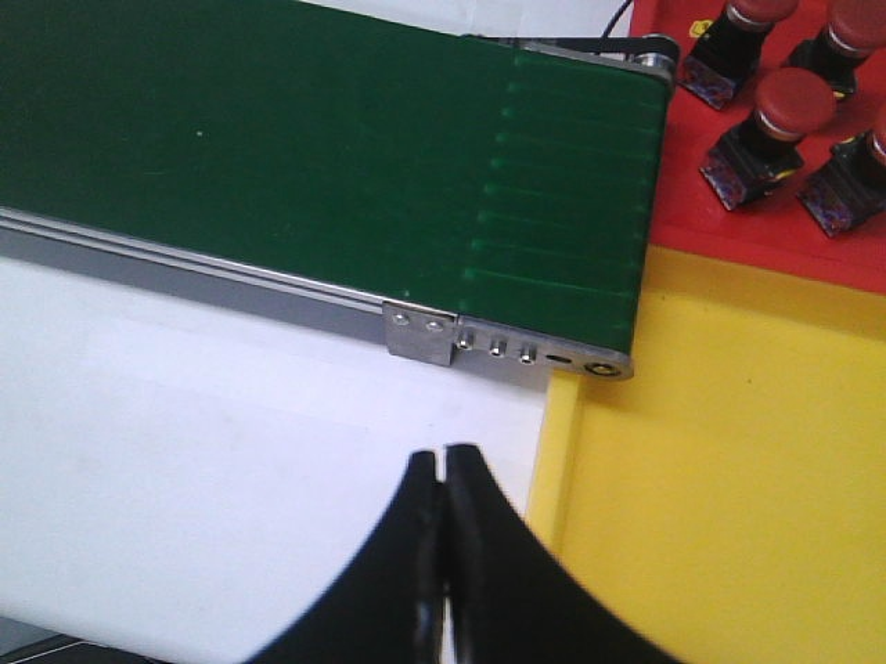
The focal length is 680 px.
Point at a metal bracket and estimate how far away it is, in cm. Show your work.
Position in the image: (420, 332)
Edges: (384, 326), (454, 341)
Span in the image = √((454 - 384)² + (341 - 326)²) = 72 px
Real span ≈ 3.4 cm
Depth = focal length · real span / span in the image = 680 · 3.4 / 72 = 32.1 cm
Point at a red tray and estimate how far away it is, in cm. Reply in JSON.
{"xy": [770, 234], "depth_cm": 39.0}
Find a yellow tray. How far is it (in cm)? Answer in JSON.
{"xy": [709, 490], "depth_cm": 33.8}
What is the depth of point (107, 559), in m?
0.326
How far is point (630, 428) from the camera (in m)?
0.349
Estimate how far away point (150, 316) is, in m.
0.368
